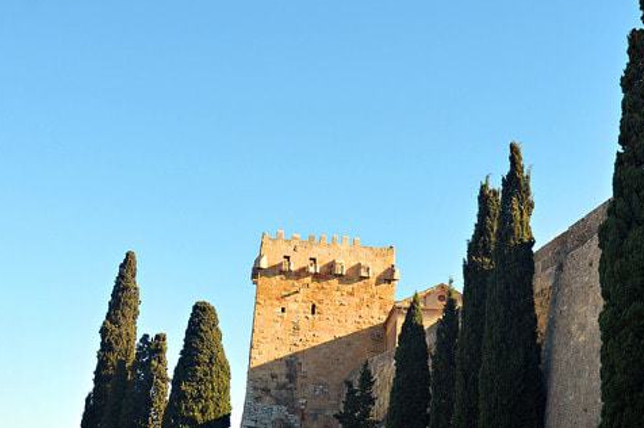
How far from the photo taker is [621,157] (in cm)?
1226

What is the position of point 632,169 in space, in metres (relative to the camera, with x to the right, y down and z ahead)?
(3.69, -0.53, 11.84)

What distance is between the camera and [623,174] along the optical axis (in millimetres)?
12068

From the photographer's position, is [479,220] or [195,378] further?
[195,378]

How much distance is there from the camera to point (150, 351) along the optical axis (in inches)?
1422

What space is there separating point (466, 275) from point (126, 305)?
19.0 meters

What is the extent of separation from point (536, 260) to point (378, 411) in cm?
1392

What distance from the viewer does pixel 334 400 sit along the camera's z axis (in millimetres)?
34150

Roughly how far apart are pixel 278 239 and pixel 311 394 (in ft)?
17.7

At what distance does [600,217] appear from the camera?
15053 mm

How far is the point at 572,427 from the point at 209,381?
1881 cm

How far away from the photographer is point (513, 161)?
1885cm

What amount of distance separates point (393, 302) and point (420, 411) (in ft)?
41.7

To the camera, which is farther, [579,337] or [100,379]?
[100,379]

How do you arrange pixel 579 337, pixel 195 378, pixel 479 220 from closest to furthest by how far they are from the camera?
1. pixel 579 337
2. pixel 479 220
3. pixel 195 378

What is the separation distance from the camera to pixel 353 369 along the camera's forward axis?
1367 inches

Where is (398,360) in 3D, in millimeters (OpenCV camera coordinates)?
(1876, 3611, 25033)

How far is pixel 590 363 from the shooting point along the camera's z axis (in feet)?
47.8

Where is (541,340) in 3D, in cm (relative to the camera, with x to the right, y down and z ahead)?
(378, 218, 1727)

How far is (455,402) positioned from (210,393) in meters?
14.3

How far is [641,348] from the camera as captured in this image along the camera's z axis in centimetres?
1094

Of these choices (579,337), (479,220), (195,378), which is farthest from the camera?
(195,378)
